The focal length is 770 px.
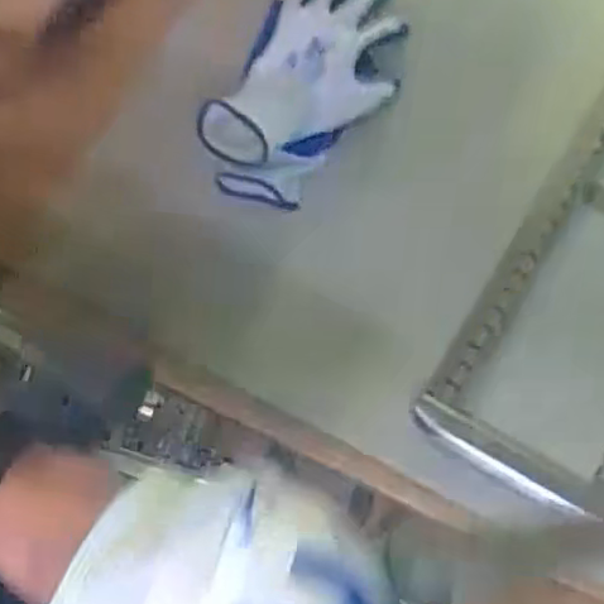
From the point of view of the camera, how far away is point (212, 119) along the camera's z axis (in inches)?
25.96

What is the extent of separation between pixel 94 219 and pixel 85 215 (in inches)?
0.43

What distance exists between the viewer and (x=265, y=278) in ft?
2.126

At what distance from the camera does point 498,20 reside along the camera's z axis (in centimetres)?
96.1

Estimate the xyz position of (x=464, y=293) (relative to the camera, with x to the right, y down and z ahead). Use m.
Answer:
(0.125, -0.001, 0.636)

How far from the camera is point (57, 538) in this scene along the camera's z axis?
0.964 ft

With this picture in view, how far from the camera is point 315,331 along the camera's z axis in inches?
25.52

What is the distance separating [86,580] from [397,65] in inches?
23.51

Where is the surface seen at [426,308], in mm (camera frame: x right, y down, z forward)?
(97, 10, 642)

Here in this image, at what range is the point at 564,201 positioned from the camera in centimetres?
67.3

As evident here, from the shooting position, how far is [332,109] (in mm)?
689

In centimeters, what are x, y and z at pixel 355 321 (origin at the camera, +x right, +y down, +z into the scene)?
(4.2, 2.0, 64.8)

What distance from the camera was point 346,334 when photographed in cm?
64.8

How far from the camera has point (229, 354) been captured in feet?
2.067
